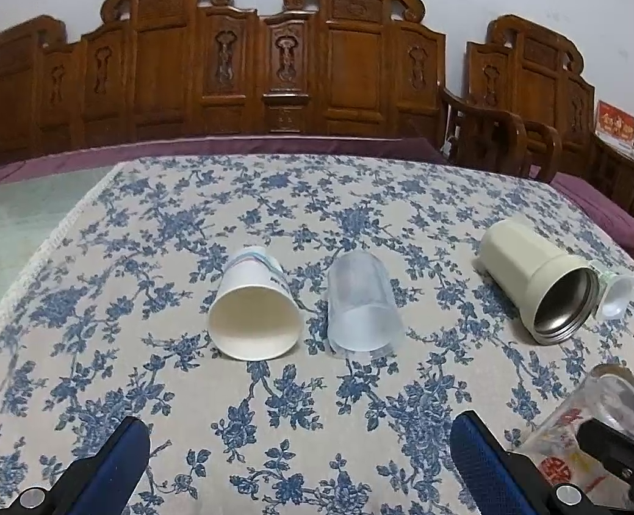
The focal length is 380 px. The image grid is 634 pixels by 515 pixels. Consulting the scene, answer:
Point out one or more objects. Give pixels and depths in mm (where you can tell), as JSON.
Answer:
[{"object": "clear plastic cup", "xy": [362, 303]}, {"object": "white paper cup", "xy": [253, 311], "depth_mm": 271}, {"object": "table", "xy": [241, 214], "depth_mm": 497}, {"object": "cream steel-lined tumbler", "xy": [539, 279], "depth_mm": 302}, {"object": "glass cup", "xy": [559, 443]}]

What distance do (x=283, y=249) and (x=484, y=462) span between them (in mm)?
362

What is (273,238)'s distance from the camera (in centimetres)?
44.7

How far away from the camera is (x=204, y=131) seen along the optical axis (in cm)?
129.4

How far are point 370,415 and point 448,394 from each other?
7.1cm

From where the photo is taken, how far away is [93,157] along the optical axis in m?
1.120

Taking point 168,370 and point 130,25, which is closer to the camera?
point 168,370

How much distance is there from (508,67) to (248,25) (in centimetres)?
103.5

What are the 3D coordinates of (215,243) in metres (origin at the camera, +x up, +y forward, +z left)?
(0.019, 0.431, 0.119)

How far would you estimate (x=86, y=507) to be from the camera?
6.0 centimetres

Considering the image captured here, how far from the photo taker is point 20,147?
1.200 metres

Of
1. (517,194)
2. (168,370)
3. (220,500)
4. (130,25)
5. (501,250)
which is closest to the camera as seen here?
(220,500)

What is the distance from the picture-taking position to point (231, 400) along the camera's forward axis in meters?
0.252

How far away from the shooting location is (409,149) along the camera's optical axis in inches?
49.02

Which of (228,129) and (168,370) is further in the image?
(228,129)

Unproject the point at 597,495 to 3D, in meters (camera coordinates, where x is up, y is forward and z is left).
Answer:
(-0.133, 0.143, -0.173)

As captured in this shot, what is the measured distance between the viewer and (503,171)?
0.891 m

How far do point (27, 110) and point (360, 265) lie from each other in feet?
5.399
